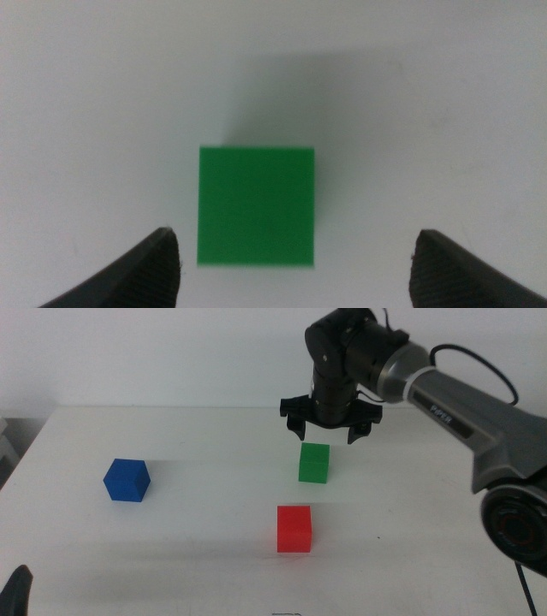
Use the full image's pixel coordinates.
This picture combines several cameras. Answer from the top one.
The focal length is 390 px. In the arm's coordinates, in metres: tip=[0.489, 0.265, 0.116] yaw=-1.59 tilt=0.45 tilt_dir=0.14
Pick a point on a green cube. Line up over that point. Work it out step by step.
Green cube: pixel (256, 205)
Where the gripper would land: (298, 235)
Error right in the picture: about -0.018 m
Error up in the picture: about 0.013 m
Picture right, in the arm's axes = (cos(yaw), sin(yaw)) = (cos(-1.59), sin(-1.59)) = (-0.019, -1.000)
Picture up, in the arm's axes = (-sin(yaw), cos(yaw)) = (1.000, -0.019)
Move = error right * picture right + error up * picture up = -0.018 * (-0.019, -1.000) + 0.013 * (1.000, -0.019) = (0.013, 0.018) m
New position = tip + move = (0.489, 0.265) + (0.013, 0.018) = (0.502, 0.283) m
Length of the move = sqrt(0.013^2 + 0.018^2) = 0.022 m
Lined up already (within 0.02 m)? 0.022 >= 0.02, so no
